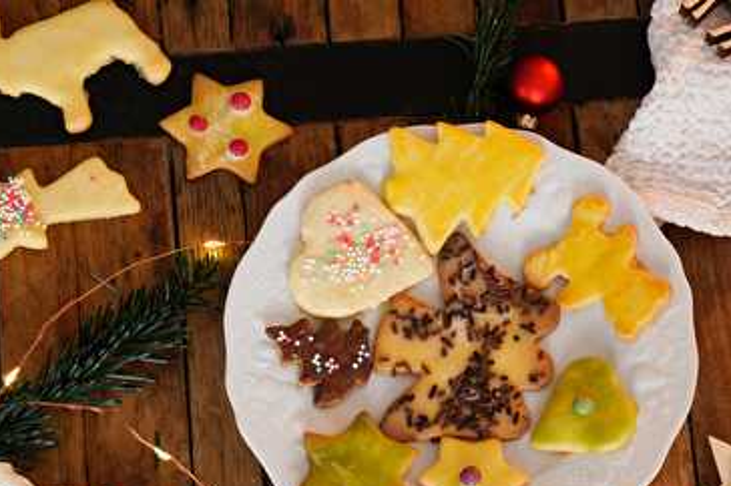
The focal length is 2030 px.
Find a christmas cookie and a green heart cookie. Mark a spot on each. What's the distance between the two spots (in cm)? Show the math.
Christmas cookie: pixel (466, 352), depth ≈ 92.5 cm
Green heart cookie: pixel (587, 410), depth ≈ 90.3 cm
Difference in the image plane ≈ 6.0 cm
Depth difference = 92.5 - 90.3 = 2.2 cm
Distance = sqrt(difference in the image plane^2 + depth difference^2) = sqrt(6.0^2 + 2.2^2) = 6.4 cm
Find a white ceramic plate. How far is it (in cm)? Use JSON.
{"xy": [571, 340], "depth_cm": 93.3}
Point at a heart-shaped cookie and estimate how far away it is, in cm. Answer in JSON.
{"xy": [352, 254], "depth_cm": 92.0}
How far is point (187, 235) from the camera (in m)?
0.968
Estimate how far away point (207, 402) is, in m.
0.952
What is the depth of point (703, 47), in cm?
95.1
